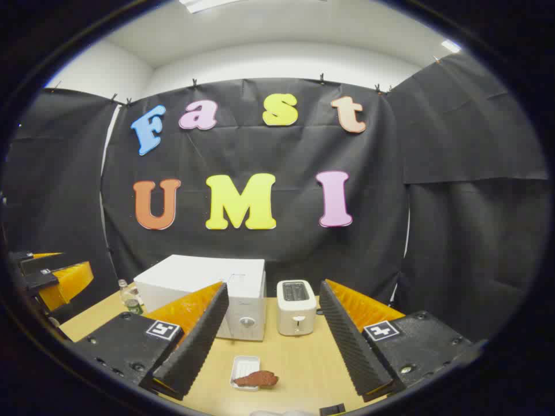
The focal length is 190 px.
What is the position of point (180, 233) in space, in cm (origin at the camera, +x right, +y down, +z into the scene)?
(-52.3, 15.2, 89.2)

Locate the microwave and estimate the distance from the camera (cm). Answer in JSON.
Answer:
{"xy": [248, 297], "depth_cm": 42.7}

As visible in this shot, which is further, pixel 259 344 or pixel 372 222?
pixel 372 222

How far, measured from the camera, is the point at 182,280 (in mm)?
473

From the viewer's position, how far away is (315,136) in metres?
0.917

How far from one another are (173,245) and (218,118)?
85.4cm

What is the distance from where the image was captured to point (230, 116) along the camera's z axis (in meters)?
0.911

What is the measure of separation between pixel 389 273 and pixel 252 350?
883 mm

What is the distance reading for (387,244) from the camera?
0.883 meters

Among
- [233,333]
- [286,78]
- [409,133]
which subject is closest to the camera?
[233,333]

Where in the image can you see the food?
(257,378)

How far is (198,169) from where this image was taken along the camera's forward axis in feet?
2.980

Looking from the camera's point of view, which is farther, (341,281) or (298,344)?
(341,281)

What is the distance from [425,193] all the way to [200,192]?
117.5 centimetres

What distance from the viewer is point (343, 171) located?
0.899 meters

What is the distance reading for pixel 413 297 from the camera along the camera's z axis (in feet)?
2.329

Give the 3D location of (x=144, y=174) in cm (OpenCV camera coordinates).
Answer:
(-78.4, -23.5, 87.4)

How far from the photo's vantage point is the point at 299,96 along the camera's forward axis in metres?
0.923

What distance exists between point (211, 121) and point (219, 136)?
5.31 inches
